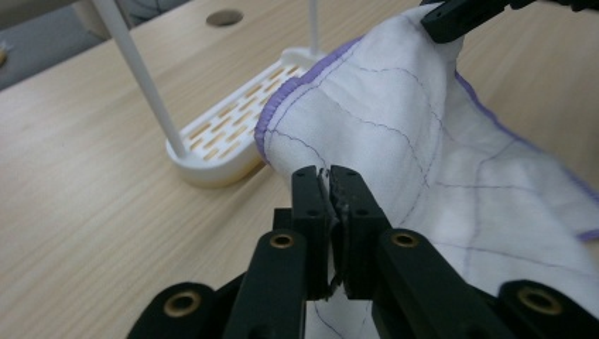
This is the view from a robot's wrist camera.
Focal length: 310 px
The estimated depth of pixel (178,182) from the camera is 24 centimeters.
Seen from the camera, the cloth at (394,127) lies at a depth of 15 centimeters.
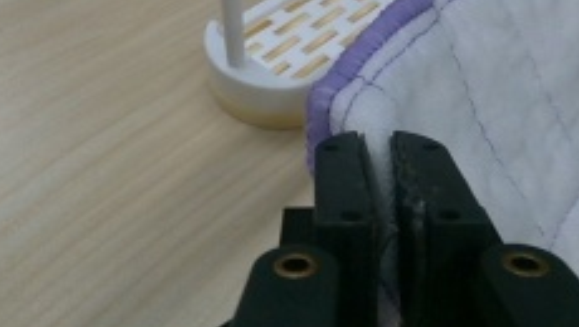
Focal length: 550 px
The estimated depth of pixel (190,124) from the camera is 24 centimeters.
Seen from the camera, pixel (509,101) lies at a depth of 17 centimeters.
